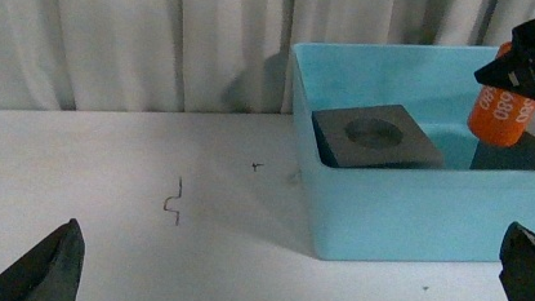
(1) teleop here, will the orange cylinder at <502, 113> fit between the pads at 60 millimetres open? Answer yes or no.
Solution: Yes
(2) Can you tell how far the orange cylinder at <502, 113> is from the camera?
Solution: 16.8 inches
